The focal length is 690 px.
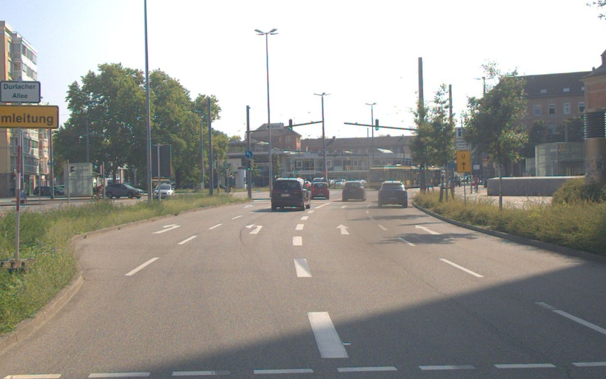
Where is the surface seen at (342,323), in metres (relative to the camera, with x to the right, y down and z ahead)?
(0.44, 1.42, 7.68)

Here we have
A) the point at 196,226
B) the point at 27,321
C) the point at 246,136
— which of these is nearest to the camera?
the point at 27,321

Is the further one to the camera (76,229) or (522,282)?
(76,229)

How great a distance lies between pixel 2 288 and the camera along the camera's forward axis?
780 cm

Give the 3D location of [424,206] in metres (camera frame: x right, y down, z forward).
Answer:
(6.72, 0.90, 38.23)

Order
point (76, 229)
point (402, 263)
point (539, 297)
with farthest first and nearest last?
point (76, 229)
point (402, 263)
point (539, 297)

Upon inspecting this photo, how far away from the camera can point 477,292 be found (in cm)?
993

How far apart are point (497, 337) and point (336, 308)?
2204mm

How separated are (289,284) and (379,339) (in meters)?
3.99

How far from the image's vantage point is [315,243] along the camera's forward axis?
17.8 m

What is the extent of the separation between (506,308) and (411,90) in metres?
39.3

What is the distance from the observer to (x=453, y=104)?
1388 inches

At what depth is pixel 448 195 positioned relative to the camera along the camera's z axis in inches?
1396

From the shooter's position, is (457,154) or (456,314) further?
(457,154)

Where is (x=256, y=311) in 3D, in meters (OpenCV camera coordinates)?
(-0.56, 1.39, 8.27)

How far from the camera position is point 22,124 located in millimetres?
10423

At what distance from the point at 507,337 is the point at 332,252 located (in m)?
8.60

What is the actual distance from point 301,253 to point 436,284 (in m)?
5.16

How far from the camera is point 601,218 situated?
48.9 feet

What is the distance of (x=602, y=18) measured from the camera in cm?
1201

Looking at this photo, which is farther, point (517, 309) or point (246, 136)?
point (246, 136)

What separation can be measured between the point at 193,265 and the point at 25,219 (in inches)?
252

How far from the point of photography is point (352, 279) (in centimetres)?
1128
